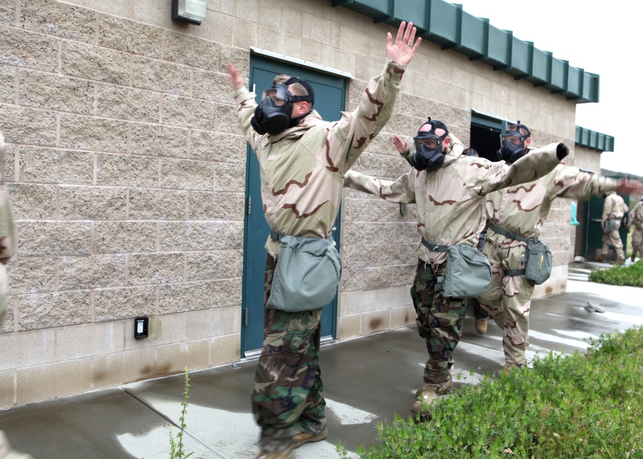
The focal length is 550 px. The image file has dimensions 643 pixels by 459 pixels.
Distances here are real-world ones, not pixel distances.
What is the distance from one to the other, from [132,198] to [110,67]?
97 cm

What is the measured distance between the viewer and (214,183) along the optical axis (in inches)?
183

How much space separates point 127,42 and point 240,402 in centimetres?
279

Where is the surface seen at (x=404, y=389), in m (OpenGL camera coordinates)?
(0.68, -1.32, -4.50)

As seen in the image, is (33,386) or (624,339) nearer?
(33,386)

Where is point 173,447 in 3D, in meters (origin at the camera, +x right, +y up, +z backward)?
(-0.76, -1.13, -2.83)

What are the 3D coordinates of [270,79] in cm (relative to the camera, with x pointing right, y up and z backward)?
(-47, 139, -507)

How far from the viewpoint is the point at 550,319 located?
7.48 meters

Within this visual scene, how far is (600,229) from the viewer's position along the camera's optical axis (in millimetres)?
16203

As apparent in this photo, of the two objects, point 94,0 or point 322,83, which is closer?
point 94,0

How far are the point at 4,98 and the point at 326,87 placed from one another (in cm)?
299

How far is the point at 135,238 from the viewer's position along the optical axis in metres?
4.20

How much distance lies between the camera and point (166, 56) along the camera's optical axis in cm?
430

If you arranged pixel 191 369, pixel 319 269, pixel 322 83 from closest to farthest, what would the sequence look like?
pixel 319 269
pixel 191 369
pixel 322 83

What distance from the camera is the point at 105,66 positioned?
397 cm

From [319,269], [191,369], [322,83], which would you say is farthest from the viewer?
[322,83]

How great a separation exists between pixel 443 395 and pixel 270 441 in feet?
5.34

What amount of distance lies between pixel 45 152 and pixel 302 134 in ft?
6.12

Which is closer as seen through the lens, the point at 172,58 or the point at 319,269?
the point at 319,269

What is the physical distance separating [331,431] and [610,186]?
2.32m

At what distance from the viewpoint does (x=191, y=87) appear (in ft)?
14.6

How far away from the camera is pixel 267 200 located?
3188 millimetres

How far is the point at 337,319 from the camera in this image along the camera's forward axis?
19.1 ft
